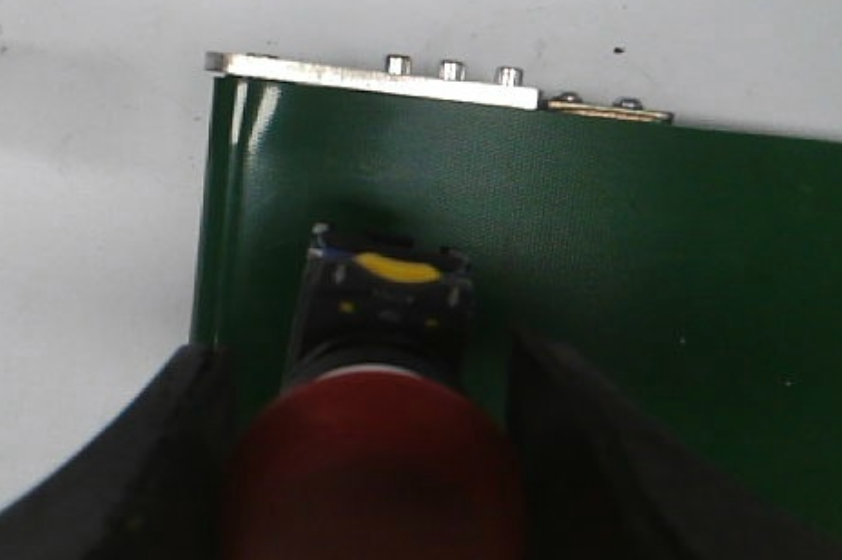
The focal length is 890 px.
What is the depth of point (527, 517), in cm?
11.4
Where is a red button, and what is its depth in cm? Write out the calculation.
Pixel: (372, 517)
Endpoints: (224, 517), (521, 517)
Apparent span = 521 − 224 = 297 px
Actual span ≈ 3.7 cm
Distance from the camera = focal length × actual span ÷ apparent span = 890 × 3.7 ÷ 297 = 11.1 cm
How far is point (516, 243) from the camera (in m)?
0.22
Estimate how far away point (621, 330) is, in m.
0.22
